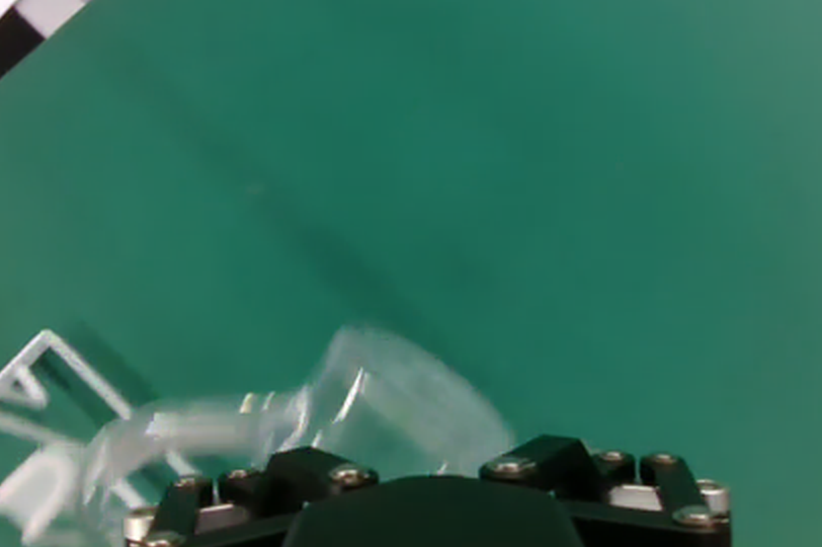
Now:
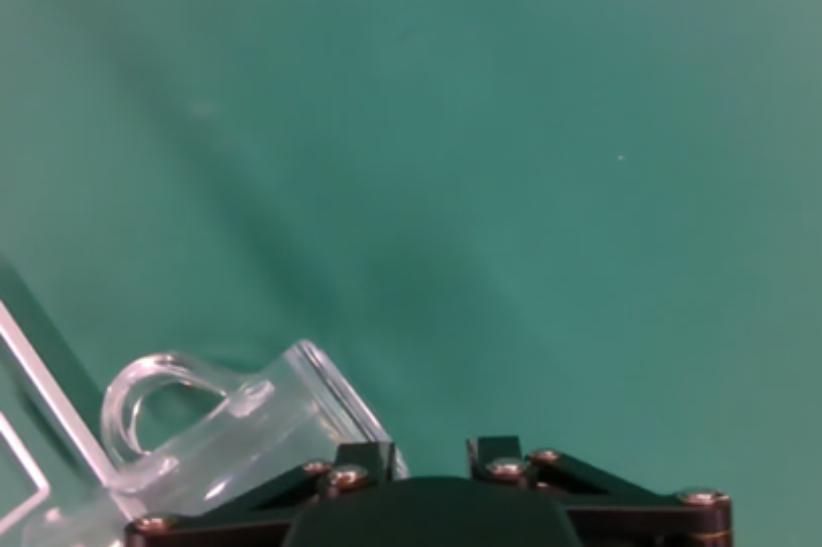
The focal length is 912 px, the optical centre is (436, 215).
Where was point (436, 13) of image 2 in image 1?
[431, 69]
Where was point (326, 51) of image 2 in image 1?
[345, 112]
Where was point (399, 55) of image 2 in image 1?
[406, 106]
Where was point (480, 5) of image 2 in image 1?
[466, 57]
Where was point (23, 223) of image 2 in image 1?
[102, 289]
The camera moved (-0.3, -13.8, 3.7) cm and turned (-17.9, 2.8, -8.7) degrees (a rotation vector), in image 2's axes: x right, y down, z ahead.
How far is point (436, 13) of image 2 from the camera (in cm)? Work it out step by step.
Same point in image 1: (431, 69)
Lens distortion: small
Without the rotation = (431, 69) rotated by (17.9, -2.8, 8.7) degrees = (431, -251)
Disparity in y = -251 - 13 = -264 px
Pixels from centre = -251 - 215 = -466 px
Depth = (focal length * move down - pixels from centre * move ahead) / disparity = (912 * (-13.8) - (-466) * 3.7) / (-264) = (-12585.6 - (-1724.2)) / (-264) = -10861.4 / (-264) = 41.1 cm
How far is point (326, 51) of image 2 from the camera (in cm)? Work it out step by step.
Same point in image 1: (345, 112)
Lens distortion: small
Without the rotation = (345, 112) rotated by (17.9, -2.8, 8.7) degrees = (330, -216)
Disparity in y = -216 - 51 = -267 px
Pixels from centre = -216 - 215 = -431 px
Depth = (focal length * move down - pixels from centre * move ahead) / disparity = (912 * (-13.8) - (-431) * 3.7) / (-267) = (-12585.6 - (-1594.7)) / (-267) = -10990.9 / (-267) = 41.2 cm
